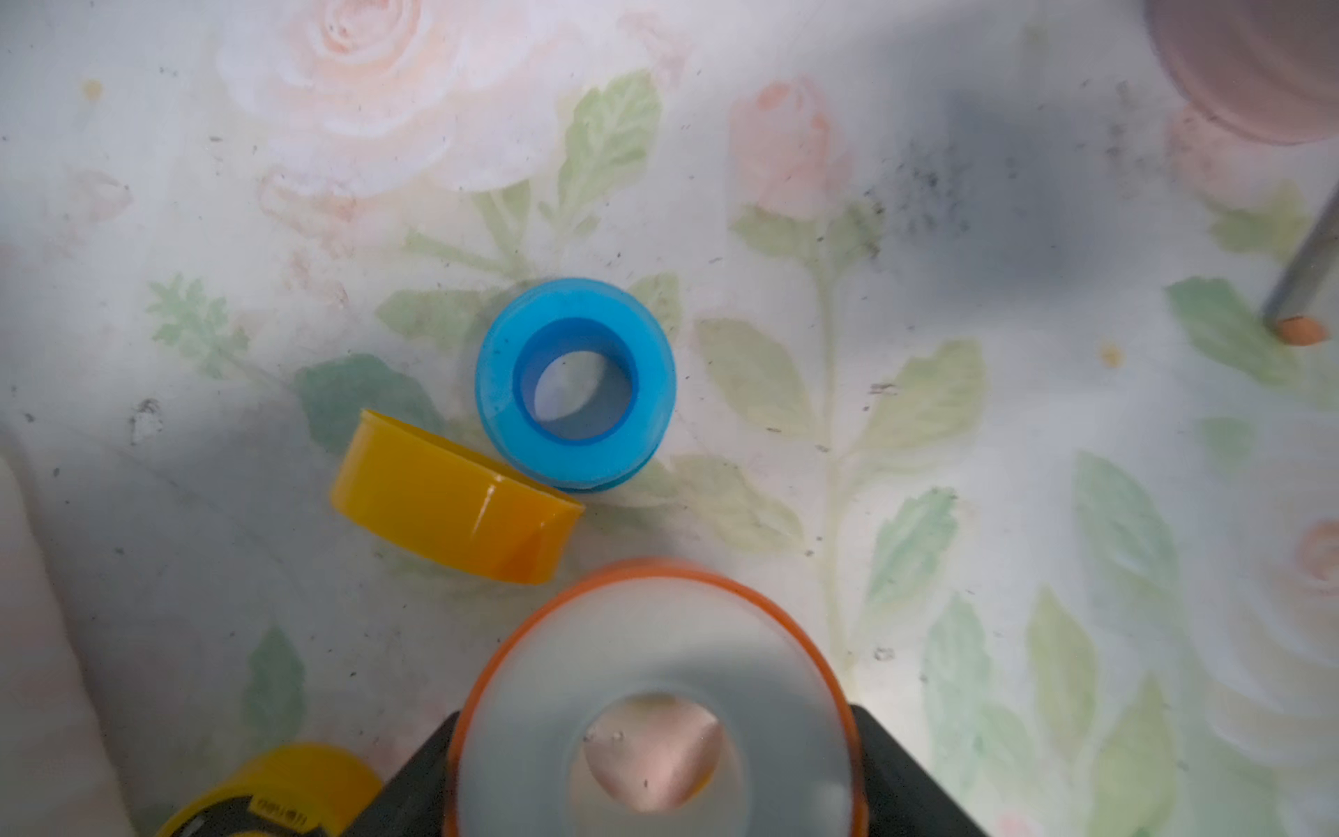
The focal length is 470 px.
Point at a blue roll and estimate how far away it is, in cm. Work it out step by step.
Pixel: (574, 315)
Opposite edges: (482, 344), (669, 422)
Apparent size = sqrt((669 - 482)^2 + (422 - 344)^2) = 203 px
True size ≈ 5.4 cm
Distance = focal length * true size / apparent size = 470 * 5.4 / 203 = 12.5 cm
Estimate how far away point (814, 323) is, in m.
0.155
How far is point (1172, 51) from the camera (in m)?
0.165
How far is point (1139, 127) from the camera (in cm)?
17.0
